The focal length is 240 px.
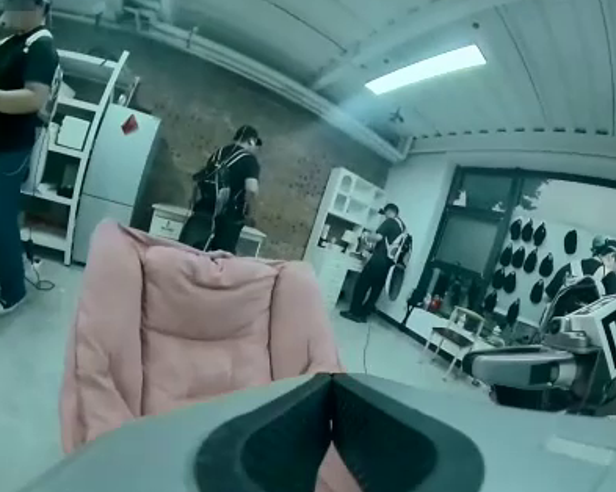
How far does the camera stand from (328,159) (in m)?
3.507

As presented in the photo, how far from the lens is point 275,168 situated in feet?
10.438

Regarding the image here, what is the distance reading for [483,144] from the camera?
2532 millimetres

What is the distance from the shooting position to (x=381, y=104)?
9.769 feet

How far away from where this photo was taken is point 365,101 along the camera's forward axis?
3.036m

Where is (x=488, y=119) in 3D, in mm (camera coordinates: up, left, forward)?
(1570, -2154, 2254)

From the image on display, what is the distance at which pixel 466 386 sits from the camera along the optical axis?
1.848 meters

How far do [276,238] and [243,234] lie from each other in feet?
2.644

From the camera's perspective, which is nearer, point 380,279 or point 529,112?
point 529,112

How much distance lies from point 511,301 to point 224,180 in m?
3.284

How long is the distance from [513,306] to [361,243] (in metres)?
2.271

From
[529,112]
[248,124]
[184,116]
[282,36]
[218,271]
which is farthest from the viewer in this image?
[248,124]

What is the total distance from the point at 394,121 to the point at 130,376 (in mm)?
3253

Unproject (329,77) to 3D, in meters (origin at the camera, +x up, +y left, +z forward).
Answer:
(1.998, -0.231, 2.490)

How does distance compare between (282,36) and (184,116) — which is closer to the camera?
(282,36)

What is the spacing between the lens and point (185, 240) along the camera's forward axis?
6.034ft

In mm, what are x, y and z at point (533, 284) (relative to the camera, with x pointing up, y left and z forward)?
(-421, -2568, 2034)

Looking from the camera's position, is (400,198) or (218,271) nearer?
(218,271)

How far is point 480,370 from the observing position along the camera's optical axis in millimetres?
172

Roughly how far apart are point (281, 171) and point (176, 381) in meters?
3.071

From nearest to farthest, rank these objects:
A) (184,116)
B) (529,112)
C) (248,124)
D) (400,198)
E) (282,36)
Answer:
(529,112)
(282,36)
(184,116)
(248,124)
(400,198)

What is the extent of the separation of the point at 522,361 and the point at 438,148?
3.789m

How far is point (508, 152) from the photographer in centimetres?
226.9
